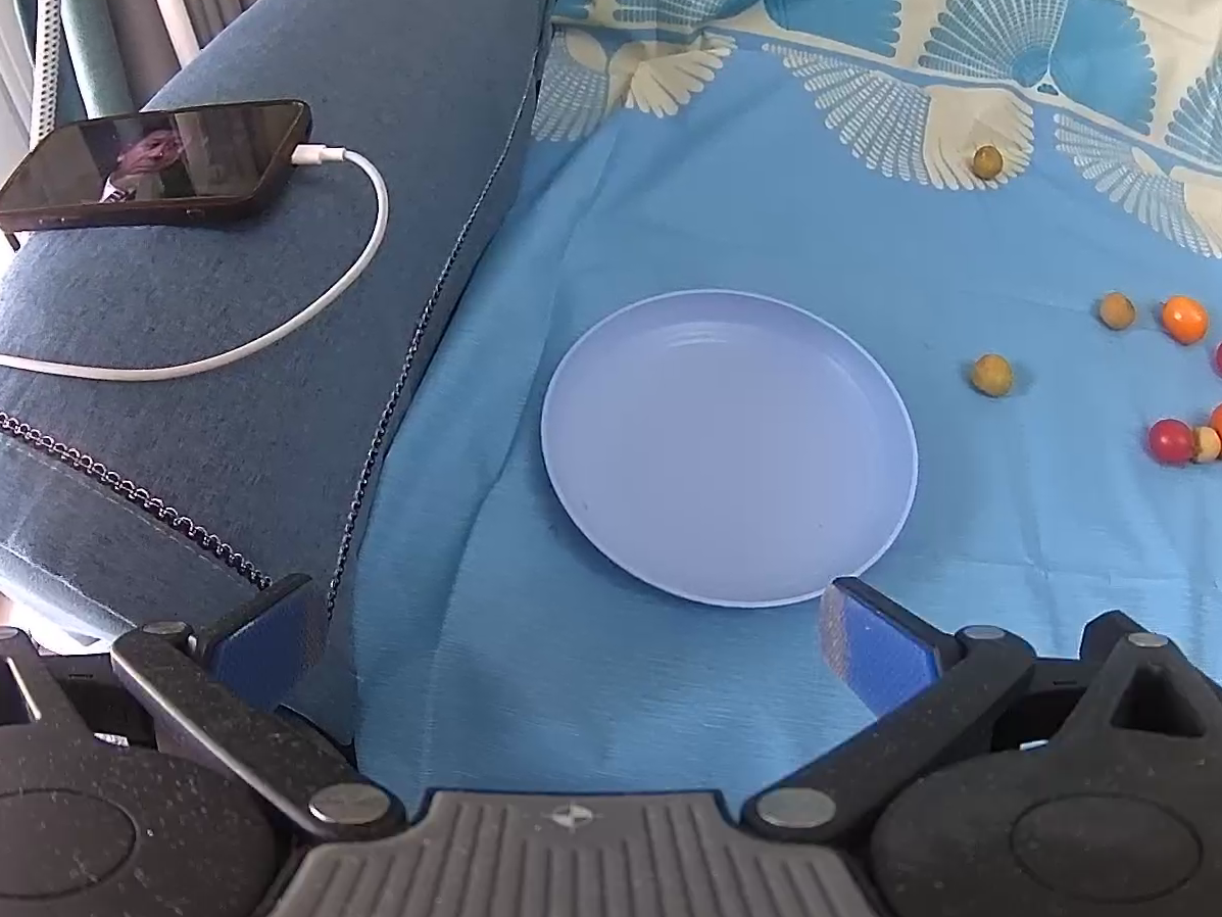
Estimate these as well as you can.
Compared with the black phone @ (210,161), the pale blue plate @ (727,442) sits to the right in the photo.
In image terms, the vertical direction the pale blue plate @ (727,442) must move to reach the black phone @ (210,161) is up.
